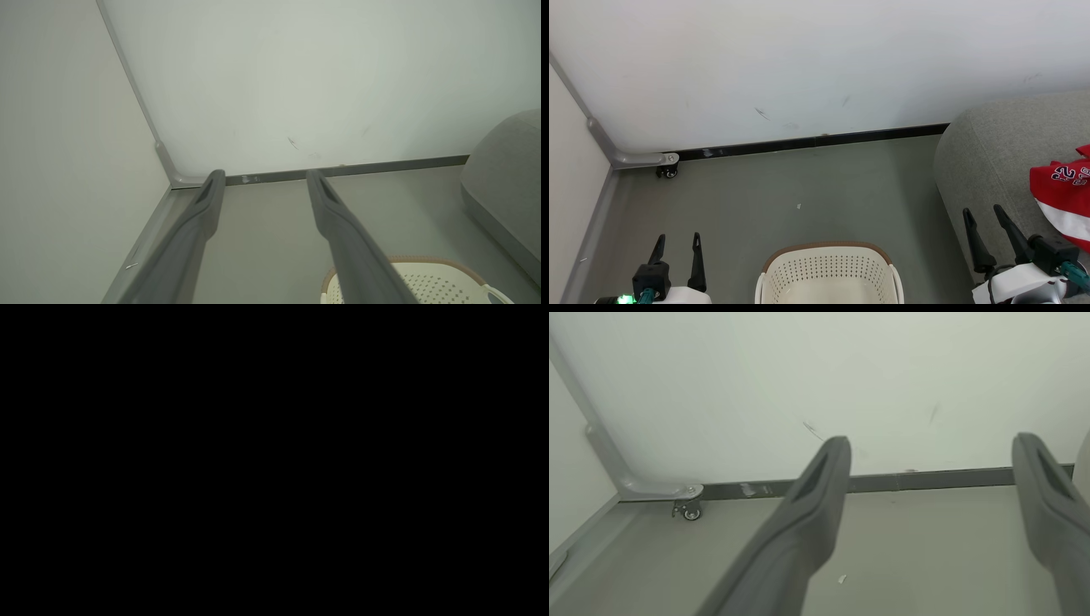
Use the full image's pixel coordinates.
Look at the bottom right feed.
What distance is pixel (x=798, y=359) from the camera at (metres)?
0.755
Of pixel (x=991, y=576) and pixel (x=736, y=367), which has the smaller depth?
pixel (x=991, y=576)
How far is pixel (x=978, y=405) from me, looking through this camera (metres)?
0.696
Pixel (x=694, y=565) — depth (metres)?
0.879
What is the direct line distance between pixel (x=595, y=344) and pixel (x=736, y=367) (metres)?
0.291
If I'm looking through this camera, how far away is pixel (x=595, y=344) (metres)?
0.874
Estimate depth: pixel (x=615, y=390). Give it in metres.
0.928
